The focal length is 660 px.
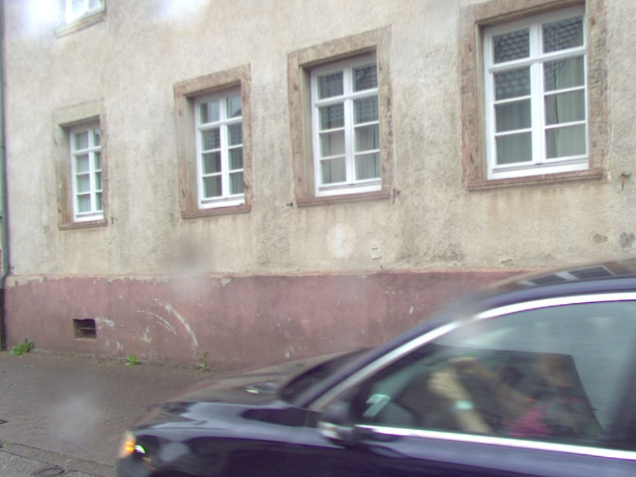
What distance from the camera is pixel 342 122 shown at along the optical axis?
8.08 m

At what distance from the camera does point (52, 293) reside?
10.6 meters

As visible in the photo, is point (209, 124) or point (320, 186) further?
point (209, 124)

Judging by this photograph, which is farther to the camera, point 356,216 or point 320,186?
point 320,186

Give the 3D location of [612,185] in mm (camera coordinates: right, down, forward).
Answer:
(2505, -435, 5537)

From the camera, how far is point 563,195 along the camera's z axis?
5741 millimetres

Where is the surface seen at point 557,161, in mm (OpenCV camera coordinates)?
(2190, -678, 5974)

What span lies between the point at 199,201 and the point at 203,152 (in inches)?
24.5

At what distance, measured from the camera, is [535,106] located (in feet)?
20.2

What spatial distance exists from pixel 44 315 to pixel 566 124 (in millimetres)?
8380

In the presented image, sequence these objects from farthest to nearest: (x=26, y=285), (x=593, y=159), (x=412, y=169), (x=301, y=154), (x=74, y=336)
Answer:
(x=26, y=285) > (x=74, y=336) > (x=301, y=154) > (x=412, y=169) > (x=593, y=159)

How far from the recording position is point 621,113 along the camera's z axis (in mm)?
5475

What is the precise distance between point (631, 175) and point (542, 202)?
0.76m

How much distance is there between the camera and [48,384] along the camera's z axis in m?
8.33

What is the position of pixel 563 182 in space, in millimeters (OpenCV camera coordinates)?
(2174, -482, 5777)

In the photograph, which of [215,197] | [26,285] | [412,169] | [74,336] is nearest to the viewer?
[412,169]

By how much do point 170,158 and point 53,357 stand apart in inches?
153

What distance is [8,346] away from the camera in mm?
11416

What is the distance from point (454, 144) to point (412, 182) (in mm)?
578

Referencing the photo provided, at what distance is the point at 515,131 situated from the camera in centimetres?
624

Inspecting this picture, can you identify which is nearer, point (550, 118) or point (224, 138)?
point (550, 118)

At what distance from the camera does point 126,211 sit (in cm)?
948

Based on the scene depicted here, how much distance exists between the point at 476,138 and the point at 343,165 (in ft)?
6.94
